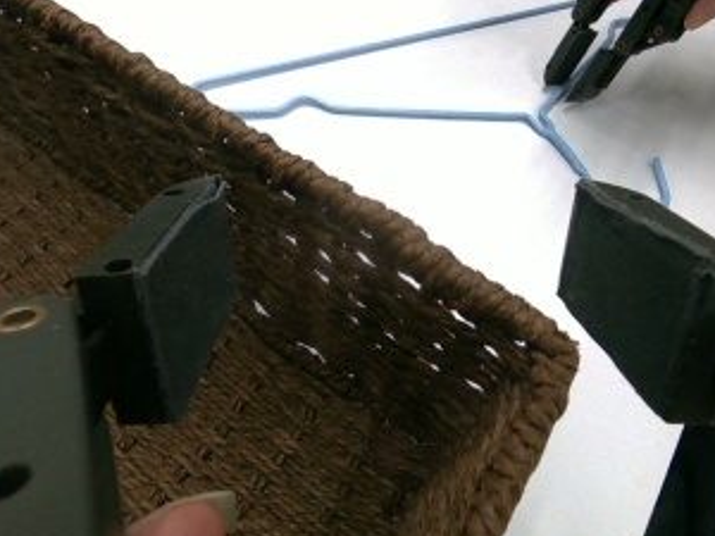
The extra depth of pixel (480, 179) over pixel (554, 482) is 3.5 inches.
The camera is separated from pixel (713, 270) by 2.9 inches.
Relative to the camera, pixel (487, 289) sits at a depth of 4.8 inches.
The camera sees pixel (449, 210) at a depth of 11.5 inches.
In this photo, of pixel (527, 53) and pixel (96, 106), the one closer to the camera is pixel (96, 106).
